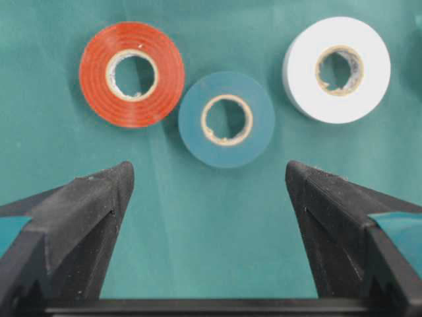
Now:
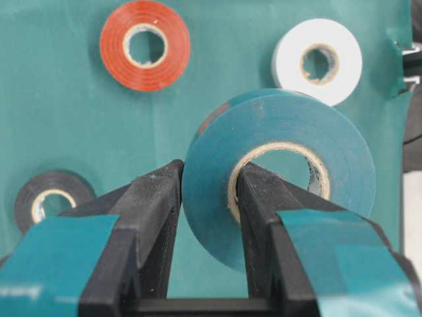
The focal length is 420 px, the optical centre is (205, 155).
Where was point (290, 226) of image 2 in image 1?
on the gripper
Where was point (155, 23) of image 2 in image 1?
[140, 47]
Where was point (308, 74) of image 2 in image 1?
[327, 84]
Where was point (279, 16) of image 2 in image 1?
[285, 20]
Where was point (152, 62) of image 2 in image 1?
[142, 93]
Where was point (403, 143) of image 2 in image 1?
out of view
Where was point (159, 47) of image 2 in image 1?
[149, 74]
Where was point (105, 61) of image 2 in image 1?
[88, 98]
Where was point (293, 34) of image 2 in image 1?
[303, 39]
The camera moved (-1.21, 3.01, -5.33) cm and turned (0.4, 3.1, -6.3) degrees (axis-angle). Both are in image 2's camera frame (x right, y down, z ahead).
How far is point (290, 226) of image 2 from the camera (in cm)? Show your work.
Same point in image 1: it moves with the camera, so can't triangulate
Depth by eye ~ 8.5 cm
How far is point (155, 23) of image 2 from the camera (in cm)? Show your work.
Same point in image 1: (140, 47)
Lens distortion: small
Corrected for the turn = (140, 47) rotated by (-0.4, -3.1, 6.3) degrees = (129, 41)
Parallax in x = 129 - 155 = -26 px
Pixels from centre = 129 - 205 = -76 px
Depth = (focal length * move right - pixels from centre * move ahead) / parallax = (420 * (-1.21) - (-76) * (-5.33)) / (-26) = (-508.2 - 405.08) / (-26) = -913.28 / (-26) = 35.1 cm
